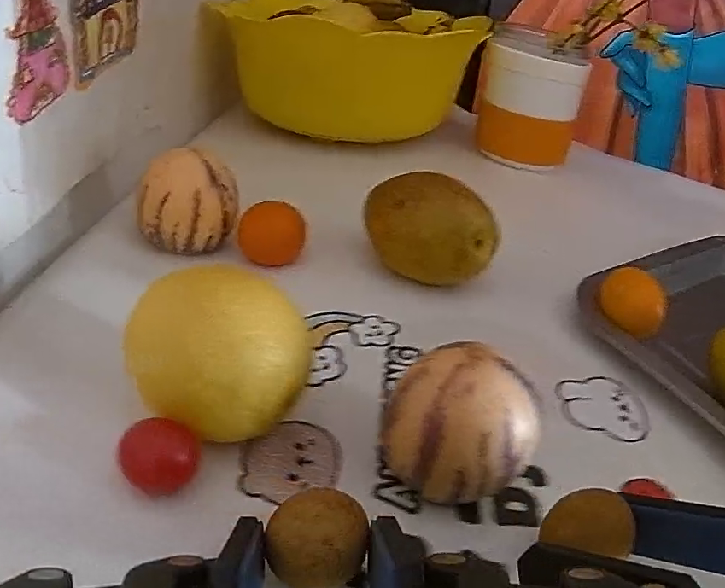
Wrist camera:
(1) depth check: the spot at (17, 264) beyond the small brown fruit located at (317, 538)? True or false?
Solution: True
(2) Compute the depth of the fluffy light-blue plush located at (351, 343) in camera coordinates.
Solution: The camera can't see the fluffy light-blue plush from here.
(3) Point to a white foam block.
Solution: I don't see any white foam block in this image.
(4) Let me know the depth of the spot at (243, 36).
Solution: 0.414 meters
